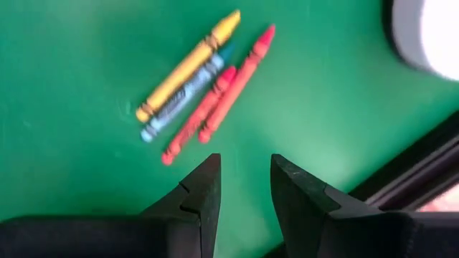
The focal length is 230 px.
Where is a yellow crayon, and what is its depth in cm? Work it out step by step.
Location: (216, 39)
Endpoints: (138, 119), (239, 13)
Apparent span = √((239 - 138)² + (119 - 13)²) = 146 px
Actual span ≈ 9.6 cm
Depth = focal length × actual span / apparent span = 230 × 9.6 / 146 = 15.1 cm
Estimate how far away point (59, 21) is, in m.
0.132
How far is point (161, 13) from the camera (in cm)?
13.8
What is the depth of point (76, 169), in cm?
18.1
